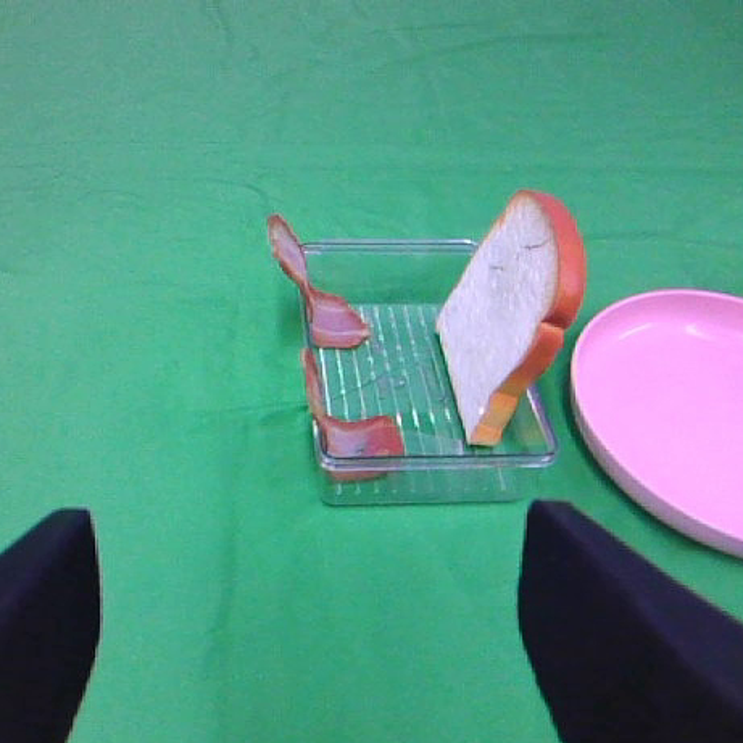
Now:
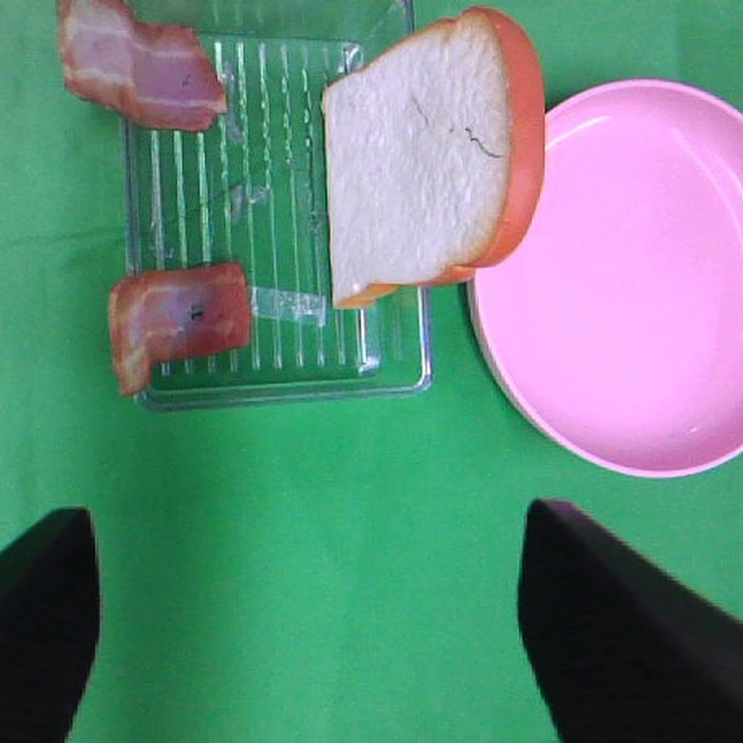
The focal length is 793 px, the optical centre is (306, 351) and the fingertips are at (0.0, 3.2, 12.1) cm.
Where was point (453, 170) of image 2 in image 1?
[524, 274]
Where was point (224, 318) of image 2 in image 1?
[381, 449]
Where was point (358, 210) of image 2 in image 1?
[472, 361]
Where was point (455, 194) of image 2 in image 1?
[529, 284]
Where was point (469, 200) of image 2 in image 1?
[538, 278]
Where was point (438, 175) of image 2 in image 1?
[516, 286]
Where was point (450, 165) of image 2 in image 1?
[521, 274]
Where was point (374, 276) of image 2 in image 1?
[492, 387]
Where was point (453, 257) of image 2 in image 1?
[539, 318]
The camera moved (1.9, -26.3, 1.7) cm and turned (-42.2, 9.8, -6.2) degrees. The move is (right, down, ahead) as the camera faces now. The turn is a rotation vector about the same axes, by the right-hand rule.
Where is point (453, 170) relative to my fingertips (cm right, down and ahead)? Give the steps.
In image 1: (524, 274)
Lens distortion: small
Corrected for the turn = (524, 274) rotated by (42.2, -9.8, 6.2) degrees = (492, -464)
Shift in y = -464 - 170 = -634 px
Pixels from centre = -464 - 351 = -815 px
Depth = (focal length * move down - pixels from centre * move ahead) / shift = (793 * (-26.3) - (-815) * 1.7) / (-634) = (-20855.9 - (-1385.5)) / (-634) = -19470.4 / (-634) = 30.7 cm
Right of the camera = (x - centre x) * depth / focal length = (453 - 306) * 30.7 / 793 = 5.7 cm
Down from the camera = (y - centre y) * depth / focal length = (170 - 351) * 30.7 / 793 = -7.0 cm
Offset = (right, down, depth) - fingertips = (5.7, -7.0, 30.7) - (0.0, 3.2, 12.1) = (5.7, -10.2, 18.6) cm
Between the fingers? no
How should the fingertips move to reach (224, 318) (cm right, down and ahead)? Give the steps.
In image 1: (381, 449)
Lens distortion: small
Corrected for the turn = (381, 449) rotated by (42.2, -9.8, 6.2) degrees = (264, -206)
Shift in y = -206 - 318 = -524 px
Pixels from centre = -206 - 351 = -557 px
Depth = (focal length * move down - pixels from centre * move ahead) / shift = (793 * (-26.3) - (-557) * 1.7) / (-524) = (-20855.9 - (-946.9)) / (-524) = -19909 / (-524) = 38.0 cm
Right of the camera = (x - centre x) * depth / focal length = (224 - 306) * 38.0 / 793 = -3.9 cm
Down from the camera = (y - centre y) * depth / focal length = (318 - 351) * 38.0 / 793 = -1.6 cm
Offset = (right, down, depth) - fingertips = (-3.9, -1.6, 38.0) - (0.0, 3.2, 12.1) = (-3.9, -4.8, 25.9) cm
Between the fingers? no
